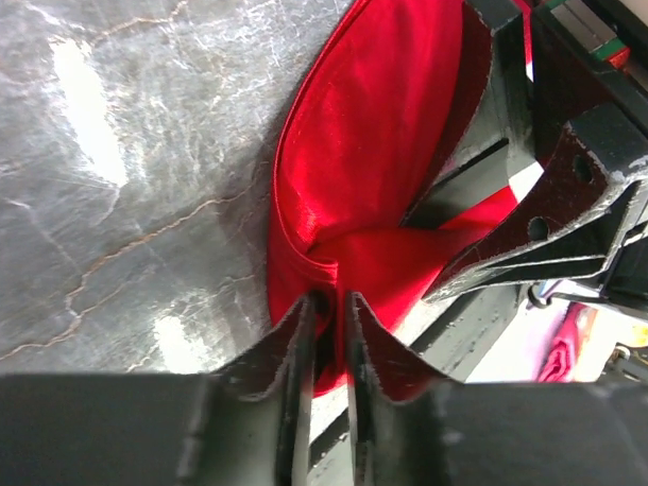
1. Which one is closer to the lens, the point at column 562, row 345 or the point at column 409, row 48, in this image? Tell me briefly.
Pretty sure it's the point at column 409, row 48.
2. Looking at this photo, would you say the point at column 362, row 159 is nearer to the camera than the point at column 143, row 191?
no
3. Estimate the camera's range to the point at column 312, row 282. No need to be exact. Tell me briefly.
I'd estimate 14 cm.
4. The point at column 508, row 201 and the point at column 523, row 350: which of them is farther from the lens? Tell me briefly.
My answer is the point at column 523, row 350.
5. Give the 3D distance separating the point at column 508, row 201 and the point at column 143, row 191. No need to be exact. Tell me briefly.
roughly 19 cm
6. Estimate the real-world distance between the point at column 312, row 282 and the point at column 523, row 350. No need to be exact. Tell me briefly.
They're about 60 cm apart.
